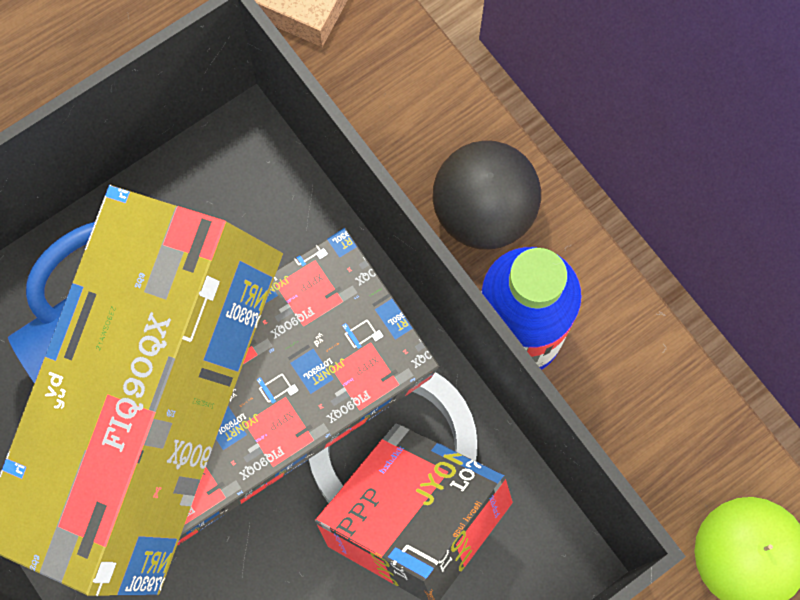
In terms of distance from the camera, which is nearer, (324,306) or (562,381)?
(324,306)

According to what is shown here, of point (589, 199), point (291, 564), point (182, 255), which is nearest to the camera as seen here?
point (182, 255)

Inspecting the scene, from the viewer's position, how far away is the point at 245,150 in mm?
853

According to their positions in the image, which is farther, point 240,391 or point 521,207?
point 521,207

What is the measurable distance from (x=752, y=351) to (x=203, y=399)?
3.917 feet

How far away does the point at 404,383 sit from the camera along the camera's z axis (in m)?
0.719

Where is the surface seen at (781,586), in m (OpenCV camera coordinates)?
(0.211, 0.158, 0.732)

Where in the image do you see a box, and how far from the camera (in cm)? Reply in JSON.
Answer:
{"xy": [415, 512], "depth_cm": 72.2}

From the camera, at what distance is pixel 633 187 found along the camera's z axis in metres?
1.731

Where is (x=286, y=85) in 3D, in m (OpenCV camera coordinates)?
(-0.067, -0.127, 0.786)

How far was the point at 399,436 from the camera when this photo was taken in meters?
0.759

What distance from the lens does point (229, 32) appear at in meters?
0.785

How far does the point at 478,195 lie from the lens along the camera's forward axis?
0.781 meters

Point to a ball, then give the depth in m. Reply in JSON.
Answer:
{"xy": [486, 195], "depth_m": 0.780}

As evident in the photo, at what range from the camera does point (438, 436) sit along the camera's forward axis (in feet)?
2.635

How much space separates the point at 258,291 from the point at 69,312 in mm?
95

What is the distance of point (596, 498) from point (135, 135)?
355mm

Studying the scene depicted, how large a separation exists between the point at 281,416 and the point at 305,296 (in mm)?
67

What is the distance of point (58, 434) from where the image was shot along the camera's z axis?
0.641 m
